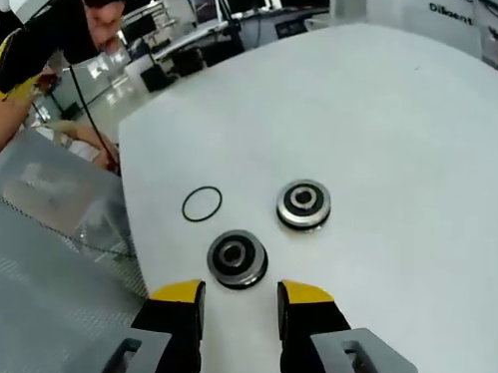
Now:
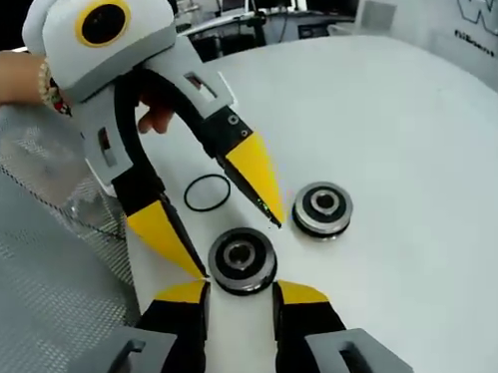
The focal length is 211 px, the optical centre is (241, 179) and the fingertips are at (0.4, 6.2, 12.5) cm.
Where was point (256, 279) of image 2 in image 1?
[250, 274]
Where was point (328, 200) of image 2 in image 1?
[306, 196]
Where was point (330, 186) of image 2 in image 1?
[308, 183]
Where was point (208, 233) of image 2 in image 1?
[205, 239]
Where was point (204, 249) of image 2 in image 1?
[202, 253]
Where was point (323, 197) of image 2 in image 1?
[302, 194]
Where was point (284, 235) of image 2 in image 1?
[272, 232]
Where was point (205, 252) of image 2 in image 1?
[204, 256]
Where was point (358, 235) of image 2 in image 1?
[340, 224]
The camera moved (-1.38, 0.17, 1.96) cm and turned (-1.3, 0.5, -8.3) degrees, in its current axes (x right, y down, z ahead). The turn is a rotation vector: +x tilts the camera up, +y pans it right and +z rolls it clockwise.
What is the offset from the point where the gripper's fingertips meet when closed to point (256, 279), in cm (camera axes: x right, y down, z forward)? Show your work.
In image 1: (250, 274)
Lens distortion: too large to triangulate
Depth by eye ~ 11.1 cm
Right of the camera ~ 0.9 cm
Down from the camera ~ 5.8 cm
From the fingertips = (right, down, depth) - fingertips = (0.9, 5.8, 11.1) - (0.4, 6.2, 12.5) = (0.5, -0.4, -1.4) cm
Between the fingers? yes
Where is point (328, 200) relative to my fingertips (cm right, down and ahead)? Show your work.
In image 1: (306, 196)
Lens distortion: too large to triangulate
Depth by eye ~ 13.6 cm
Right of the camera ~ 6.0 cm
Down from the camera ~ 1.5 cm
From the fingertips = (right, down, depth) - fingertips = (6.0, 1.5, 13.6) - (0.4, 6.2, 12.5) = (5.6, -4.7, 1.1) cm
Between the fingers? no
